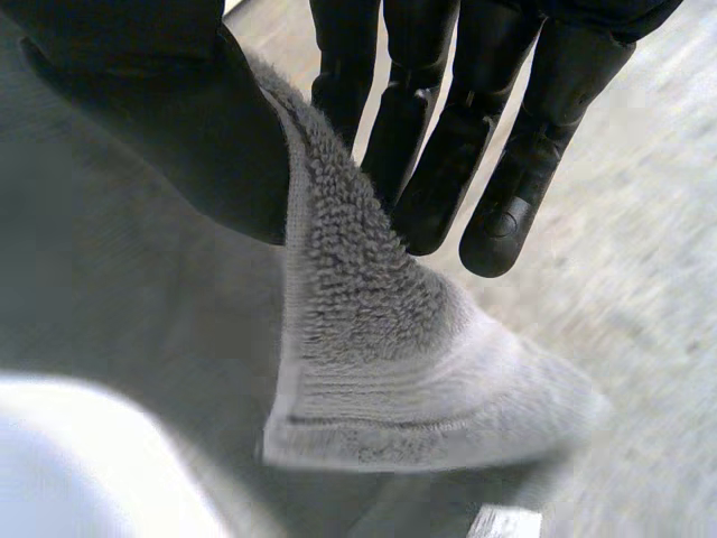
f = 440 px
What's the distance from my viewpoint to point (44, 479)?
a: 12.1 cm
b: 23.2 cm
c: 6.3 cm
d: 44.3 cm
d
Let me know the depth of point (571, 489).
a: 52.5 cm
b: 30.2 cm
a
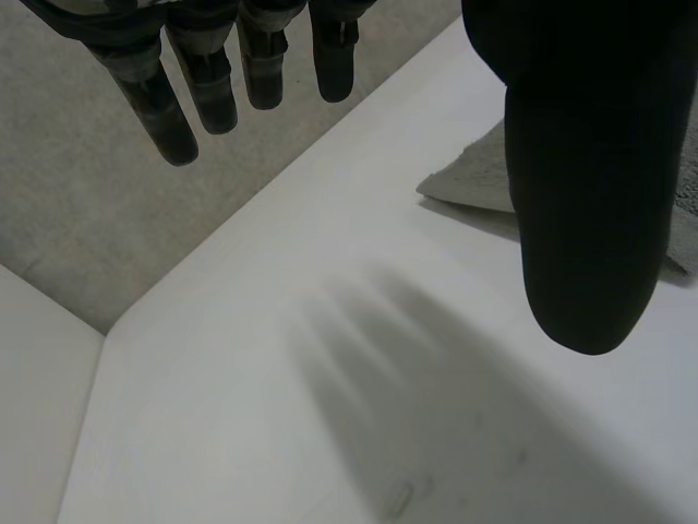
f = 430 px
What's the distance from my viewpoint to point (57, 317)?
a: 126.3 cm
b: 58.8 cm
b
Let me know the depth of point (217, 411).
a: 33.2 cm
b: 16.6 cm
a
